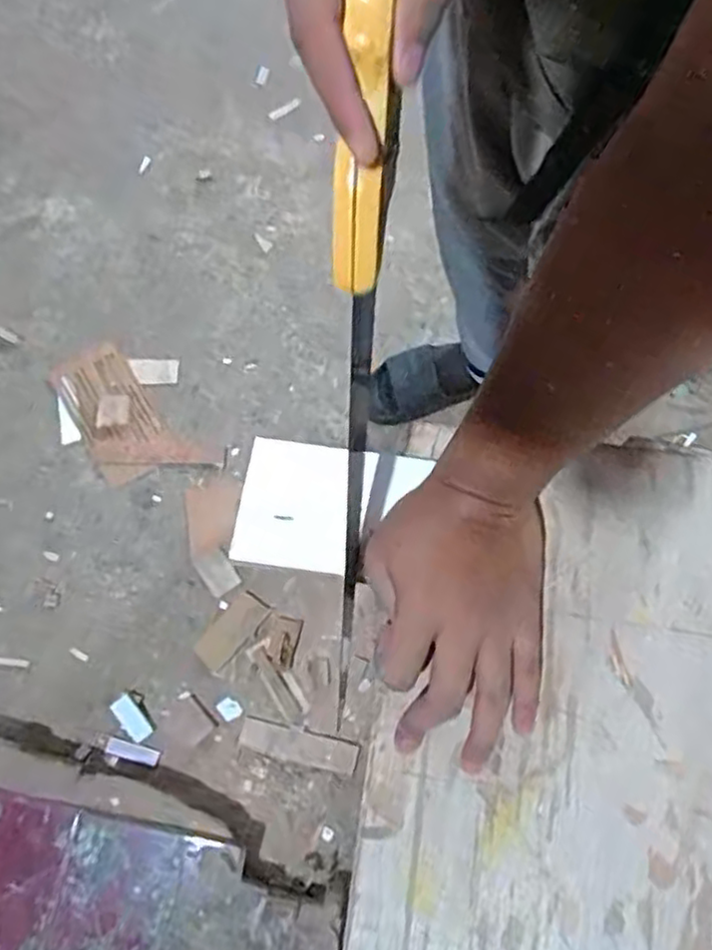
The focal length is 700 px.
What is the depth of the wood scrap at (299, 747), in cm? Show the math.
Opposite edges: (240, 733), (357, 761)
Physical size ≈ 17.9 cm
Size in the image = √((357 - 240)² + (761 - 733)²) = 120 px
Depth = focal length × physical size / size in the image = 700 × 17.9 / 120 = 104.4 cm
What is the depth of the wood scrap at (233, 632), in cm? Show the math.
Opposite edges: (259, 599), (202, 663)
Physical size ≈ 13.4 cm
Size in the image = √((259 - 202)² + (663 - 599)²) = 86 px
Depth = focal length × physical size / size in the image = 700 × 13.4 / 86 = 109.1 cm
